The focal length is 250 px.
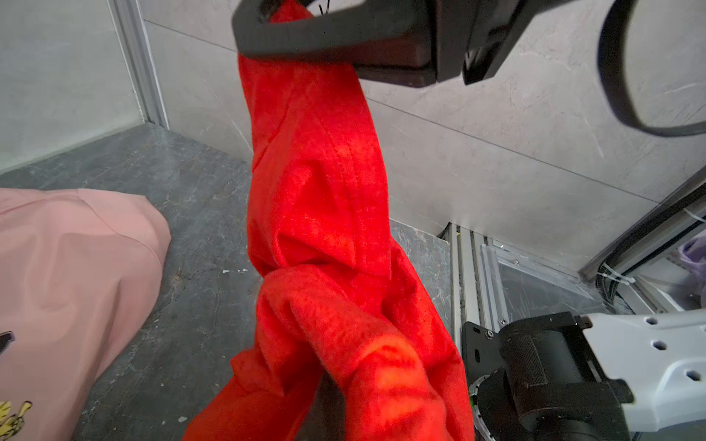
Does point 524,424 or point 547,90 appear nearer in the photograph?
point 524,424

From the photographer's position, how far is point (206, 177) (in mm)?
491

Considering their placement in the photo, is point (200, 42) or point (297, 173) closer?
point (297, 173)

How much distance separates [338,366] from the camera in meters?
0.070

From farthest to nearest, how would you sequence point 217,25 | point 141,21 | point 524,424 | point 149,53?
point 149,53 → point 141,21 → point 217,25 → point 524,424

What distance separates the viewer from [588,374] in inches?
7.05

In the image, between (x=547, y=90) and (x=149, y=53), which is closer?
(x=547, y=90)

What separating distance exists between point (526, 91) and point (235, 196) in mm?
513

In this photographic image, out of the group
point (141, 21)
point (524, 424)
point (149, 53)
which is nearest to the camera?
point (524, 424)

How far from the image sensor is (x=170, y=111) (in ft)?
1.912

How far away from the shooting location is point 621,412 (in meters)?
0.158

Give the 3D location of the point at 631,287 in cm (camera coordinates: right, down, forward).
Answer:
(49.4, 12.6, 43.6)

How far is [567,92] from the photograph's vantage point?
13.91 inches

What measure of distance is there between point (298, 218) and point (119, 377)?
11.93 inches

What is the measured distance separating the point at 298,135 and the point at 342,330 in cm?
6.2

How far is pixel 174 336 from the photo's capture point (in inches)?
11.13

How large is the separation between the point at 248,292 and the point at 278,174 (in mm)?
297

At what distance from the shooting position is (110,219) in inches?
12.62

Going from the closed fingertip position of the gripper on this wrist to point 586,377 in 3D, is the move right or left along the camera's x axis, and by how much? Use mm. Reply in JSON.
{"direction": "right", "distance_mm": 170}

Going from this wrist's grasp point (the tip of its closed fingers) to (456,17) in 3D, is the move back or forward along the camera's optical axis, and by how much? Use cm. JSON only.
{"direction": "back", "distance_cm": 3.8}

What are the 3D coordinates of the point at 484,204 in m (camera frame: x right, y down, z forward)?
(0.259, -0.014, 0.486)

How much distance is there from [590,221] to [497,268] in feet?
0.582

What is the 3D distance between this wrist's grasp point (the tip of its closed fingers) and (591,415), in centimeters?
19.2

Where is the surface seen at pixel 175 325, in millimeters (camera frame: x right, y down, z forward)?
(-210, 126, 290)

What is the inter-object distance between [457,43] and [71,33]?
692mm

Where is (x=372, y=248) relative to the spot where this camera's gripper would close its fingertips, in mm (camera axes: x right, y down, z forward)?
(9, -37, 5)

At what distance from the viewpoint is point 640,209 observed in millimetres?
409
